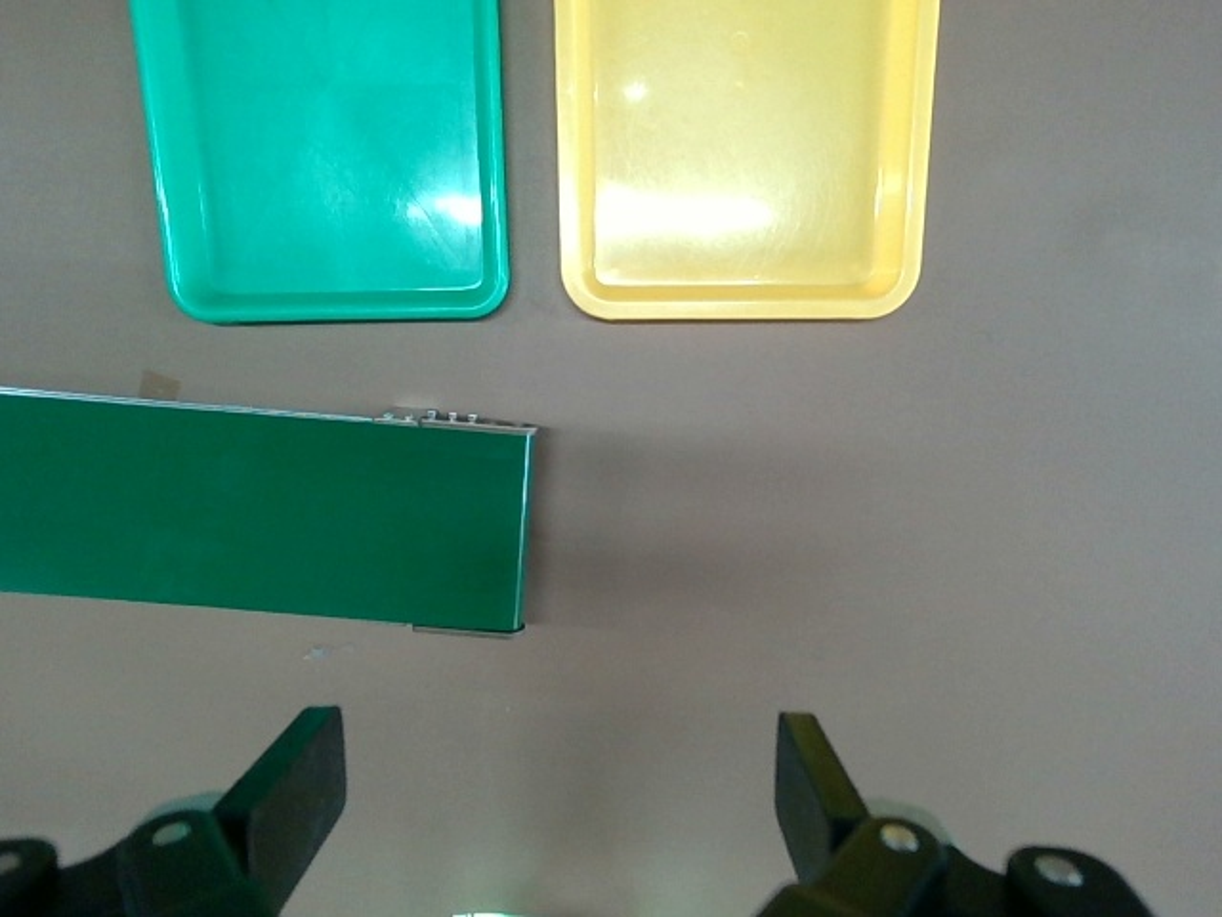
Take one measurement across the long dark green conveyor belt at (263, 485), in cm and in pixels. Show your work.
True size ≈ 14.8 cm
Opposite edges: (256, 610), (268, 412)
Apparent size = √((268 - 256)² + (610 - 412)²) = 198 px
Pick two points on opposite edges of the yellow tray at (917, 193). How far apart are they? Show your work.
True size ≈ 26.7 cm
Opposite edges: (558, 160), (928, 160)
Apparent size = 928 - 558 = 370 px
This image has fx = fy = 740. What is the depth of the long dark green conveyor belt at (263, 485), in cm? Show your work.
Depth = focal length × true size / apparent size = 740 × 14.8 / 198 = 55.3 cm
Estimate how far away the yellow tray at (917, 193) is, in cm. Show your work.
Depth = focal length × true size / apparent size = 740 × 26.7 / 370 = 53.4 cm
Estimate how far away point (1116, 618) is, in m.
0.625
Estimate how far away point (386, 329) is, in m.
0.572
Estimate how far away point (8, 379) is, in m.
0.579
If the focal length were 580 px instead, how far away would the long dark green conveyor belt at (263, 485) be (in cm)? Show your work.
Depth = focal length × true size / apparent size = 580 × 14.8 / 198 = 43.4 cm
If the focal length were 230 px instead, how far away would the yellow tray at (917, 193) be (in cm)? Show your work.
Depth = focal length × true size / apparent size = 230 × 26.7 / 370 = 16.6 cm
